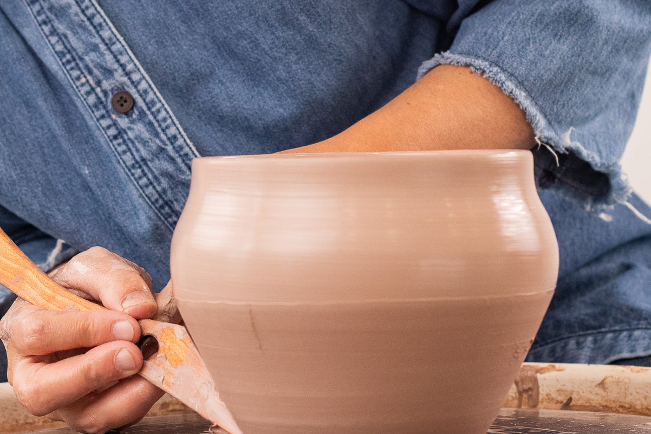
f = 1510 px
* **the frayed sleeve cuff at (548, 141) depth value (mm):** 950
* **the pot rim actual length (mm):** 152
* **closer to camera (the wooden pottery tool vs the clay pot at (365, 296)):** clay pot
